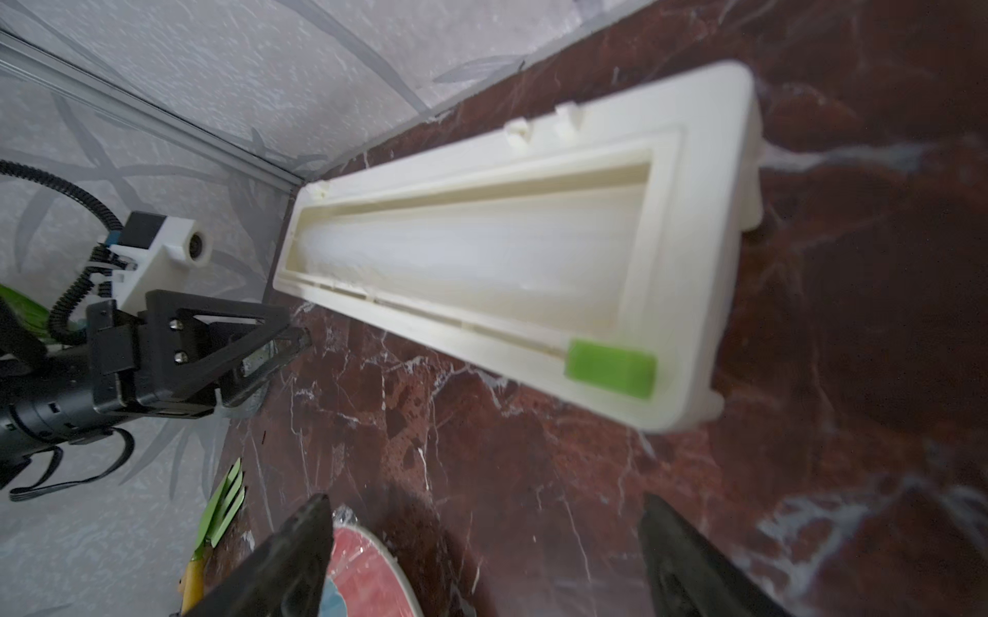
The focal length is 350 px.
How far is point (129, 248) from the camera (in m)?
0.252
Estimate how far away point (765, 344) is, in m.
0.134
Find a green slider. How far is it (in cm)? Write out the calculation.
Location: (615, 369)
Edge pixels: (606, 389), (616, 347)
Span in the image = √((616 - 606)² + (389 - 347)²) = 43 px
True span ≈ 1.0 cm
Depth = focal length · true span / span in the image = 350 · 1.0 / 43 = 8.1 cm
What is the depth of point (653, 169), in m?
0.097
